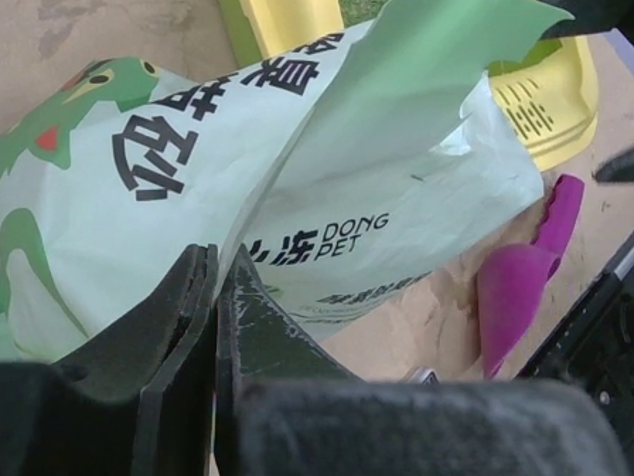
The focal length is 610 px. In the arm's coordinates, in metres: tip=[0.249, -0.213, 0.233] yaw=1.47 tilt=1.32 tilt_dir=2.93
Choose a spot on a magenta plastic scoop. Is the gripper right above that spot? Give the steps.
Magenta plastic scoop: pixel (518, 268)
Spot straight below the gripper: (74, 368)
Error right in the picture ≈ 0.297 m
Error up in the picture ≈ 0.080 m
Picture right, in the arm's axes = (cos(yaw), sin(yaw)) = (cos(1.47), sin(1.47)) = (0.101, 0.995)
Picture up, in the arm's axes = (-sin(yaw), cos(yaw)) = (-0.995, 0.101)
Move = error right × picture right + error up × picture up = 0.297 × (0.101, 0.995) + 0.080 × (-0.995, 0.101) = (-0.050, 0.304) m
Target = tip + move = (0.249, -0.213) + (-0.050, 0.304) = (0.199, 0.091) m
Distance to move = √((-0.050)² + 0.304²) = 0.308 m
Lined up (within 0.02 m)? 0.308 ≥ 0.02, so no
